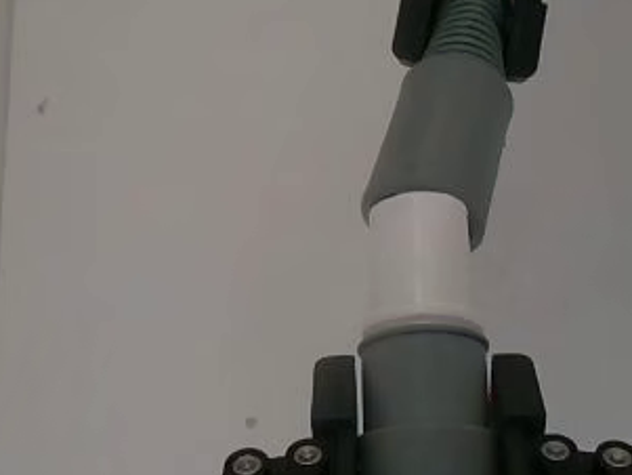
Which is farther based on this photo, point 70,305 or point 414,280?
point 70,305

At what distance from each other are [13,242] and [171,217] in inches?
5.02

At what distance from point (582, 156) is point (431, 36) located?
109mm

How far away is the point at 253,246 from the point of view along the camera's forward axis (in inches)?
14.42

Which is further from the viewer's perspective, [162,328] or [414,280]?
[162,328]

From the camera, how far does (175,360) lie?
384 mm

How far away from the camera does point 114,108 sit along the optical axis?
0.443 meters

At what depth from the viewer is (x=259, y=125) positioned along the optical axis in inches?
14.75

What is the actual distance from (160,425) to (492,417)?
25.8 cm

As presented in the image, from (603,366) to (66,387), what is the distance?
0.905 ft

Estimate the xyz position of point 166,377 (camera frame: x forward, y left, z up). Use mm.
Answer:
(384, 68, -64)

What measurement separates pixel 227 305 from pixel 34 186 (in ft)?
0.553

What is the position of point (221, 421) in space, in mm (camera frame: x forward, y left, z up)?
(358, 40, -80)

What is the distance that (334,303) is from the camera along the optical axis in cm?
33.3

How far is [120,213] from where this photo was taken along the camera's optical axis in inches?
16.77

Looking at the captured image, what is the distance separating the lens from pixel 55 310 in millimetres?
446

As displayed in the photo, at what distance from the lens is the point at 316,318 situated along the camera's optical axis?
33.8 cm

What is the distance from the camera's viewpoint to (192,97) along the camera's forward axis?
406mm

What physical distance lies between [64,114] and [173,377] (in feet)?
0.566

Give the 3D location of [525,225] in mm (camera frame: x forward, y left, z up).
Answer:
(291, -75, 4)
